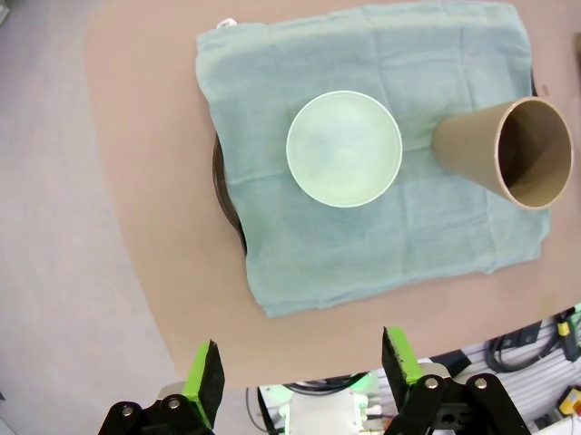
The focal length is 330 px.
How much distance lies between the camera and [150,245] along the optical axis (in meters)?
0.392

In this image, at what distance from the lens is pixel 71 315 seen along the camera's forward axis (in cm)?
119.9

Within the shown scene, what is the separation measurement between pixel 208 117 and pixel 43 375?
1805 mm

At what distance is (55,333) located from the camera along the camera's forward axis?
1.224 m

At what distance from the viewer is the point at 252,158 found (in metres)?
0.366

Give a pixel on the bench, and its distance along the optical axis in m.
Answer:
(155, 136), 0.358 m

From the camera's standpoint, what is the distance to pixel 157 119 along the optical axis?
0.352 meters

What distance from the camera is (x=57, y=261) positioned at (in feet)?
3.729

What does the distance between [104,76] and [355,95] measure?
0.300 m

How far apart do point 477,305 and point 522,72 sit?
1.108ft

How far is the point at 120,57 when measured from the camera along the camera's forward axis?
0.330m

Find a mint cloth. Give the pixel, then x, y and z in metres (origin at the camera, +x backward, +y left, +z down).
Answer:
(436, 73), at (-0.333, -0.178, -0.178)

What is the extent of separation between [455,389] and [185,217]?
13.74 inches

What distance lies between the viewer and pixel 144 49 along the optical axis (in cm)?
32.9

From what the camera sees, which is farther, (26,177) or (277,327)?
(26,177)

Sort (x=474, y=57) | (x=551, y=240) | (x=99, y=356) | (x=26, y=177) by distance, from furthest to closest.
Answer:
(x=99, y=356), (x=26, y=177), (x=551, y=240), (x=474, y=57)

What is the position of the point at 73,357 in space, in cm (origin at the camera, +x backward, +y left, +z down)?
(-125.7, 101.5, 63.7)

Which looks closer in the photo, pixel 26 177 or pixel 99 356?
pixel 26 177

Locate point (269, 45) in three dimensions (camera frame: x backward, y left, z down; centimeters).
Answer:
(-32.4, 1.7, -19.6)
